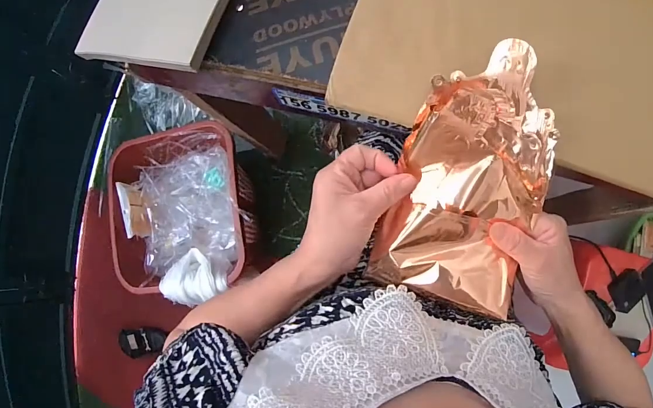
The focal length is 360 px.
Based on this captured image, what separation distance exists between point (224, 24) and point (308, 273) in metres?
0.265

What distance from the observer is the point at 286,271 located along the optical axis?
1.041 feet

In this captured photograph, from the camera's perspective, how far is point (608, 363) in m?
0.260

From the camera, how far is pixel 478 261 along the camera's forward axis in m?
0.304

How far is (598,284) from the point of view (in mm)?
571

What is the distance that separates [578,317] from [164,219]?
2.701 feet

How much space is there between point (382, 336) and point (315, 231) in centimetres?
10.4

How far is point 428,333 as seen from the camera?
0.261 meters

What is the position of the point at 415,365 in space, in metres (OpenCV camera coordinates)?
(0.058, 0.119, 0.237)

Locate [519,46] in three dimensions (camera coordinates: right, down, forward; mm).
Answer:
(161, -135, 254)

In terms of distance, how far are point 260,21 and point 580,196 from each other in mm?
648

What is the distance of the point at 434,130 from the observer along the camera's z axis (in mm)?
291

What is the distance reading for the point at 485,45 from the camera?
302mm

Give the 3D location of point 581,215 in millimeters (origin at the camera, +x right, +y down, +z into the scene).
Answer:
(528, 34, 617)

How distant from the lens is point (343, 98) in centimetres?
31.6

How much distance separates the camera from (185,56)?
313mm
